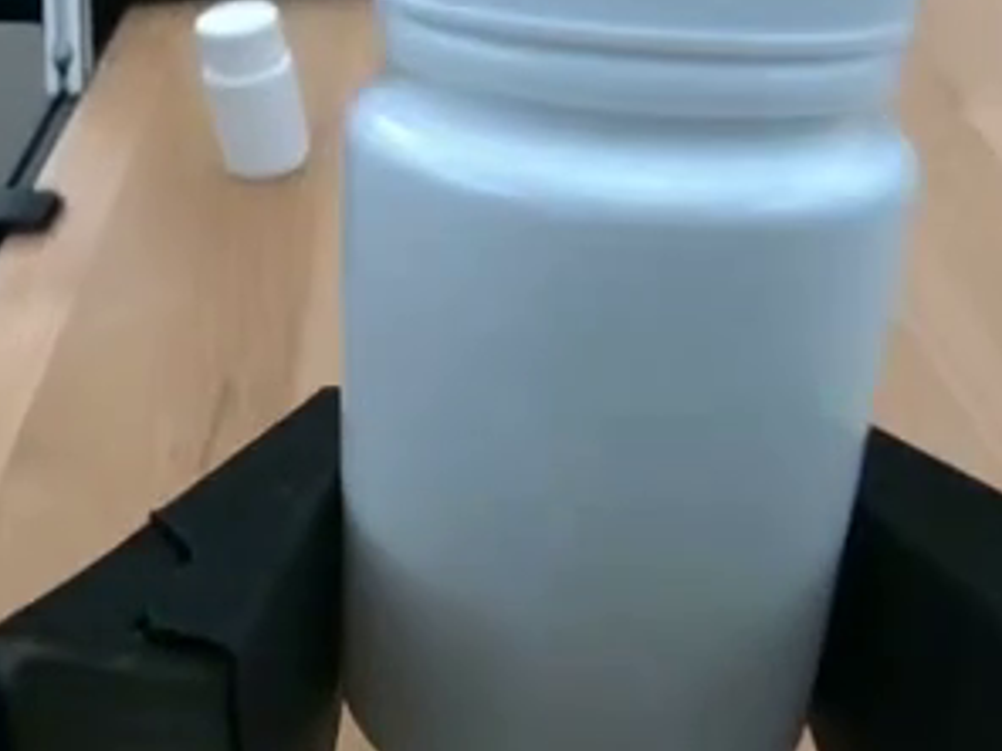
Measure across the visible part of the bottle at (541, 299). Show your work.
True size ≈ 3.7 cm
Endpoints: (346, 280), (885, 333)
Size in the image = √((885 - 346)² + (333 - 280)²) = 542 px
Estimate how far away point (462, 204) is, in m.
0.068
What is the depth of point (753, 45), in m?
0.064
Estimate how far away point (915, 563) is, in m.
0.072
